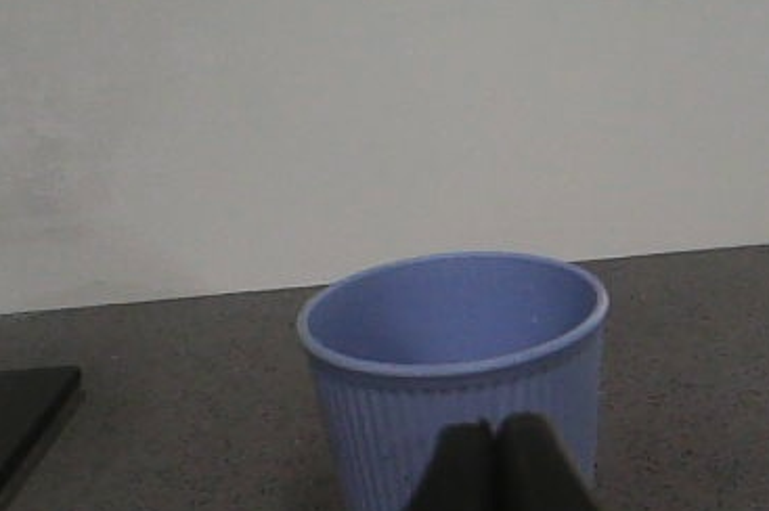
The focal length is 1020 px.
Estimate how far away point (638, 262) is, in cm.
57.9
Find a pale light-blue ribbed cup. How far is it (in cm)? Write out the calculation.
Position in the image: (453, 384)
Opposite edges: (324, 424), (602, 349)
Size in the image = sqrt((602 - 324)^2 + (424 - 349)^2) = 288 px
Real size: about 7.0 cm
Depth = focal length * real size / size in the image = 1020 * 7.0 / 288 = 24.8 cm
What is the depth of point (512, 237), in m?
0.60
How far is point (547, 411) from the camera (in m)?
0.24
